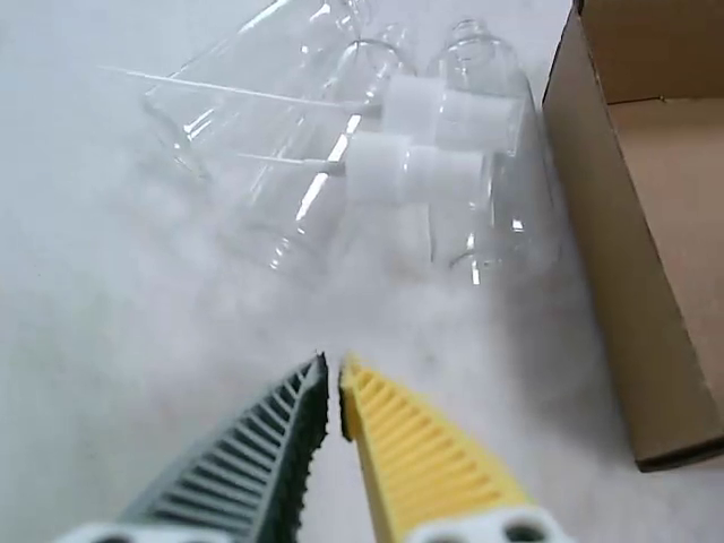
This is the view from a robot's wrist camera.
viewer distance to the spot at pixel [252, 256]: 21 centimeters.
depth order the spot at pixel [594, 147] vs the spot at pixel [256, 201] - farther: The spot at pixel [256, 201].
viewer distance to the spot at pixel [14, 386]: 19 centimeters.
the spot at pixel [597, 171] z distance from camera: 17 centimeters.
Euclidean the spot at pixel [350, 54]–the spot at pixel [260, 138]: 6 centimeters.
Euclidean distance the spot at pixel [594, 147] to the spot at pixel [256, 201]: 13 centimeters.
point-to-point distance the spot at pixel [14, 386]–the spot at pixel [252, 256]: 10 centimeters.
